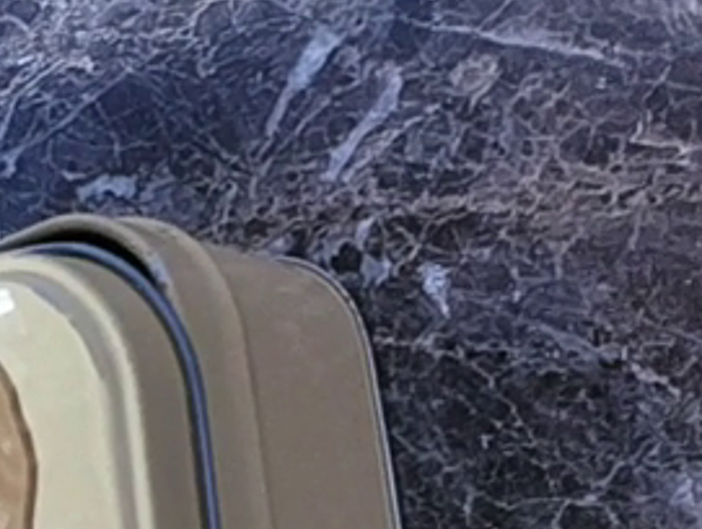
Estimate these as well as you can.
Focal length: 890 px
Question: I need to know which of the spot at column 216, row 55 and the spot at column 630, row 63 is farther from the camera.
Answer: the spot at column 216, row 55

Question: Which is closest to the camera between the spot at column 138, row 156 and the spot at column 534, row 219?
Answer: the spot at column 534, row 219

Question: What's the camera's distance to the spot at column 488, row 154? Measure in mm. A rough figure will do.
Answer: 149 mm

